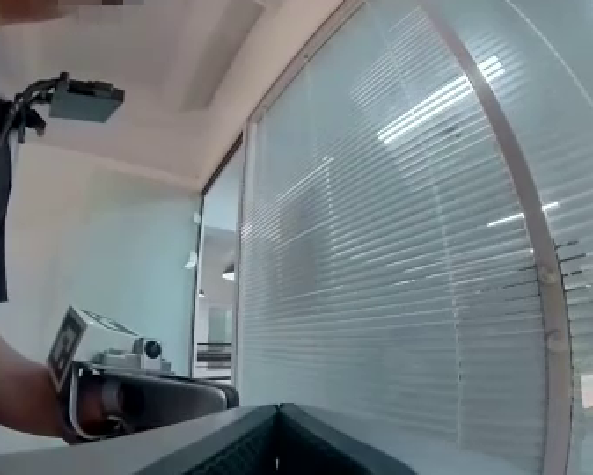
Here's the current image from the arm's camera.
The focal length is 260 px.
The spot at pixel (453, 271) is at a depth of 459 mm.
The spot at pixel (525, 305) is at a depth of 334 mm.
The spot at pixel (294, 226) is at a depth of 945 mm.
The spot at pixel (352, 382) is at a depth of 576 mm.
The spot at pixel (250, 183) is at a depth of 1350 mm.
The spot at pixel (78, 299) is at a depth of 1499 mm.
